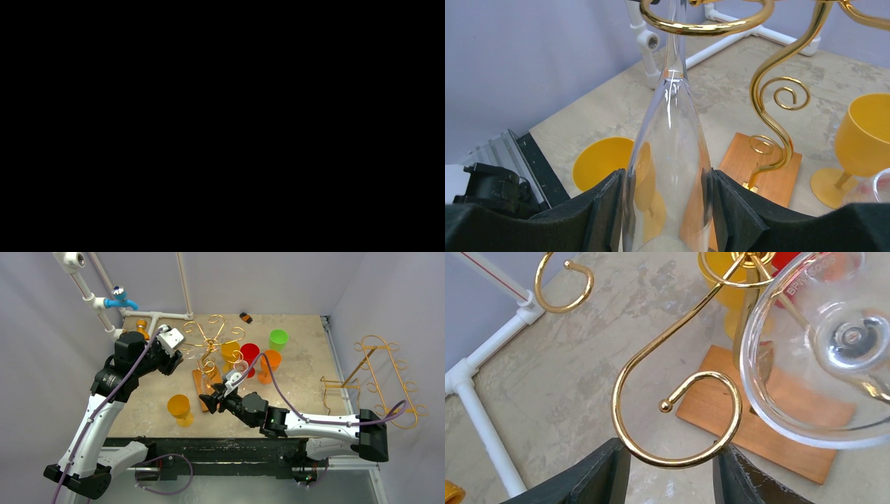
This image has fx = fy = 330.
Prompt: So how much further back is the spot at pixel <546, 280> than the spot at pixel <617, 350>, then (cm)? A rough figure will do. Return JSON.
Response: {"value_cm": 9}

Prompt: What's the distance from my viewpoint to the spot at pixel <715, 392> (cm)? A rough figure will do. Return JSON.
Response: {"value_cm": 47}

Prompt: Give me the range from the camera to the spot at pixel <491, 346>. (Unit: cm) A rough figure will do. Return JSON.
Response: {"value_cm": 62}

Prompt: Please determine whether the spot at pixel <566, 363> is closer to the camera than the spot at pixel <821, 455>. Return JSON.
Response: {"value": false}

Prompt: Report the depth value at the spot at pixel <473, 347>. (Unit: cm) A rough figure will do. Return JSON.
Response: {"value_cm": 63}

